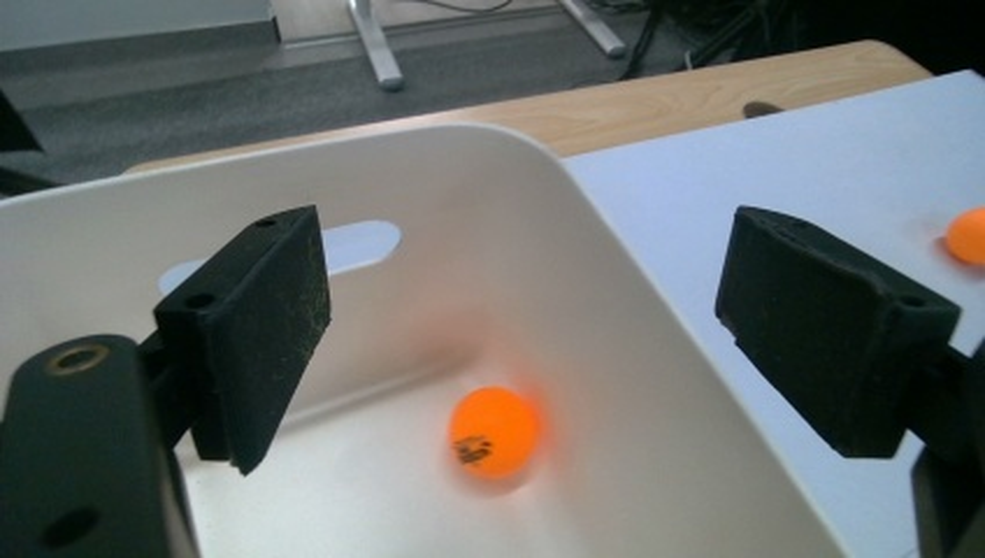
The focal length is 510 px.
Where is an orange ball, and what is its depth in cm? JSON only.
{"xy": [495, 428], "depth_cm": 22.6}
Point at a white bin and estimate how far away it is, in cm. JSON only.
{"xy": [651, 349], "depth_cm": 14.1}
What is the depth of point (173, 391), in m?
0.068
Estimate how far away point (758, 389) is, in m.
0.285
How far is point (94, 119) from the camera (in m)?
1.284
